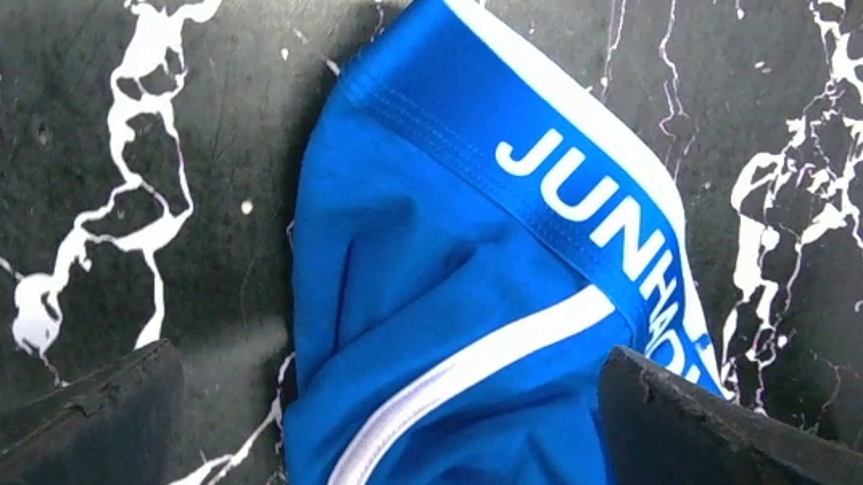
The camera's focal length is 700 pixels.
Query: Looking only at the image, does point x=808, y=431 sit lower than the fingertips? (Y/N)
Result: Y
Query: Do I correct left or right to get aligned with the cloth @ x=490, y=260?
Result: right
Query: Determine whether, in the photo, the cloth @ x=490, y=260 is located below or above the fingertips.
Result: above
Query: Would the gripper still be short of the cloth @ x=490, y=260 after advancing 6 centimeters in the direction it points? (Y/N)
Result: N
